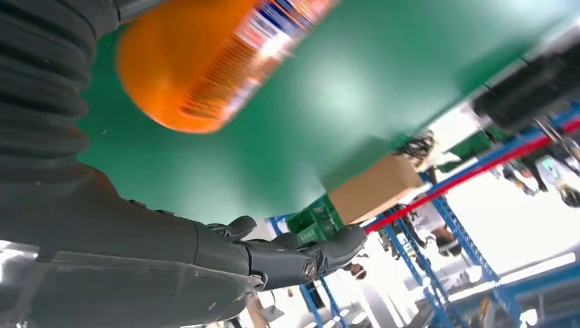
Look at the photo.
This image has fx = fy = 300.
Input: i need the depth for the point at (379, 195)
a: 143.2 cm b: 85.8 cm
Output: b: 85.8 cm
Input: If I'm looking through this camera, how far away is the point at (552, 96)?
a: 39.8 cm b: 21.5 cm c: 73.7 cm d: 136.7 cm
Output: c: 73.7 cm
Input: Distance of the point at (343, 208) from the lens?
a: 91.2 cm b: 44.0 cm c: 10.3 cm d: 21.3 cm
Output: a: 91.2 cm
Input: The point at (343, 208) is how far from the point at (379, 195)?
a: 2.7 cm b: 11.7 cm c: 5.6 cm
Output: b: 11.7 cm
